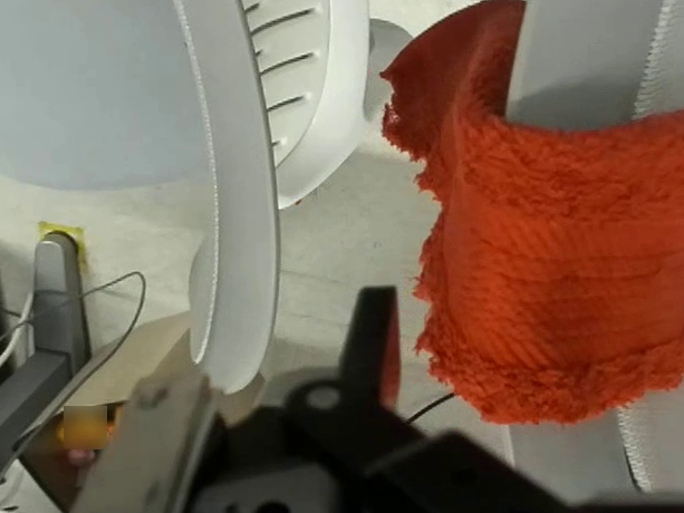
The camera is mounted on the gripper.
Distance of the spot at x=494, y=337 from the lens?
Roughly 0.25 m from the viewpoint.
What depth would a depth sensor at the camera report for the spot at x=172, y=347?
1.46 m from the camera.
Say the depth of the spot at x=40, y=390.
Roughly 1.56 m.
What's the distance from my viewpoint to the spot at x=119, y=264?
1.58 m or so.
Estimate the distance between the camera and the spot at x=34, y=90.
Somewhere near 0.89 m.
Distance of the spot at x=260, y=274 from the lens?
Maybe 0.39 m.
